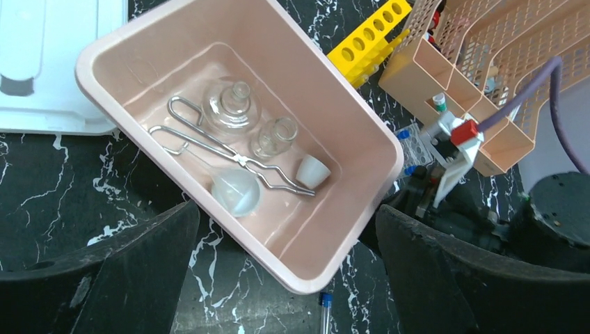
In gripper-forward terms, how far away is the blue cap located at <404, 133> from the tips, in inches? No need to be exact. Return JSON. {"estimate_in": 10}
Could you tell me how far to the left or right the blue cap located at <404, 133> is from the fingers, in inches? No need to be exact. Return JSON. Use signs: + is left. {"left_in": -7}
